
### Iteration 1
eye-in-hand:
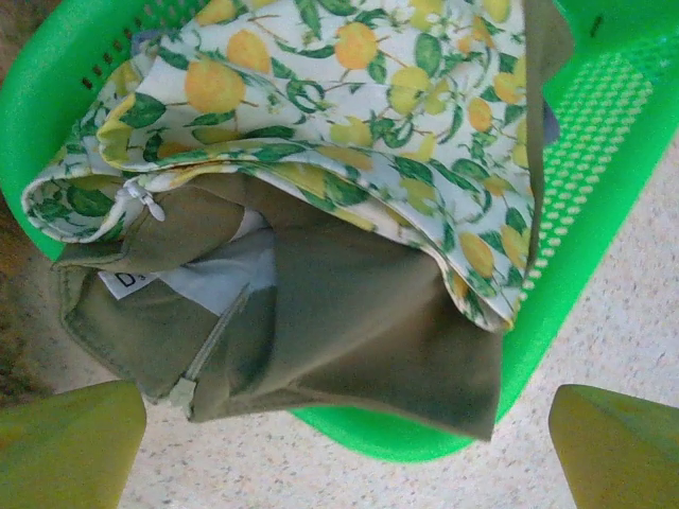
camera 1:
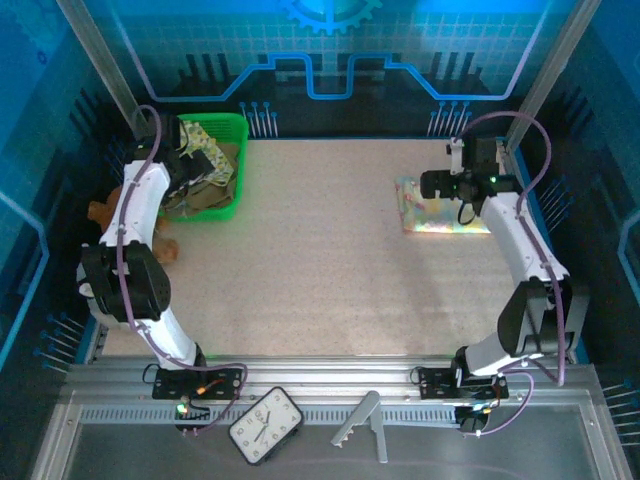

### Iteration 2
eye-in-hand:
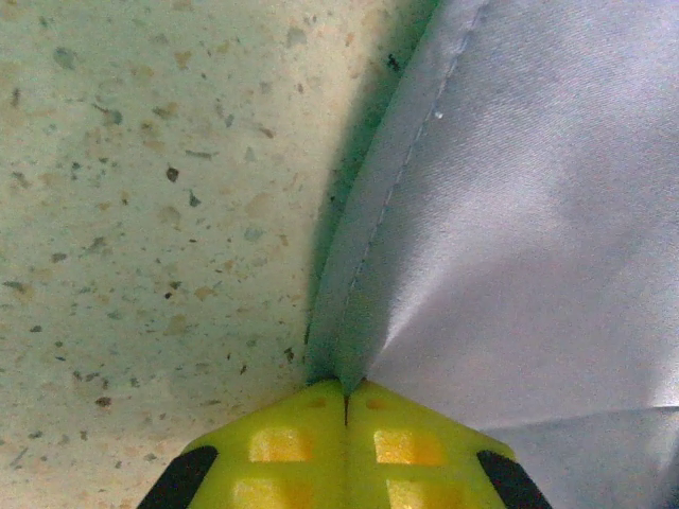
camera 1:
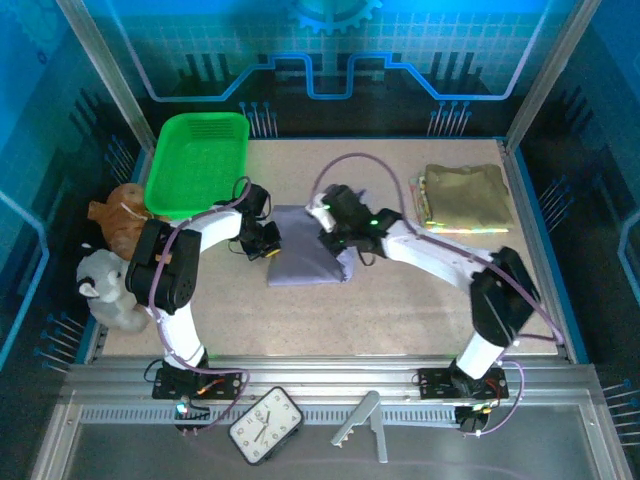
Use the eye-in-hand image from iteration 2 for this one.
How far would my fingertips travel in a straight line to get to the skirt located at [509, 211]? 5.5 cm
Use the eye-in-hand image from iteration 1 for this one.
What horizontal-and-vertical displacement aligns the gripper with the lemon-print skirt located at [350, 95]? 0.1 cm right / 5.0 cm up
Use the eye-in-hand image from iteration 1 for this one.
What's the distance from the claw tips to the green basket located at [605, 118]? 25.6 cm
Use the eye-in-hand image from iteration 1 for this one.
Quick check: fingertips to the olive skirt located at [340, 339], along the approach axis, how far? 5.2 cm
